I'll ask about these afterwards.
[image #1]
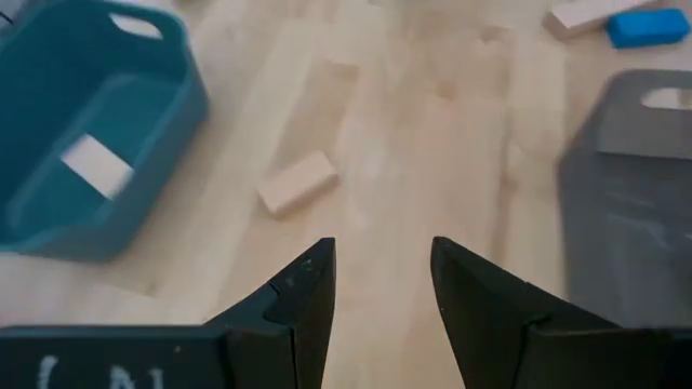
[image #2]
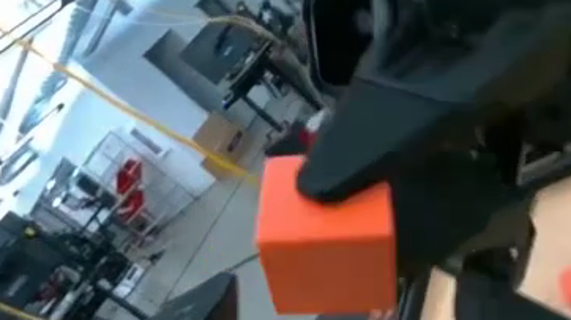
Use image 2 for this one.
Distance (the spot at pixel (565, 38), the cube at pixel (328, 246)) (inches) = 3.2
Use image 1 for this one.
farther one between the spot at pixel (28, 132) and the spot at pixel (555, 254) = spot at pixel (28, 132)
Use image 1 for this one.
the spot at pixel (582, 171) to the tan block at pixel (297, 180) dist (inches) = 8.9
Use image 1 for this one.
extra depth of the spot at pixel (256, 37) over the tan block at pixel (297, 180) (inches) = 3.6
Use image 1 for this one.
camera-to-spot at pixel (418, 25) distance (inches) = 14.1
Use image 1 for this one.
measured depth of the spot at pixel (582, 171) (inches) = 10.9
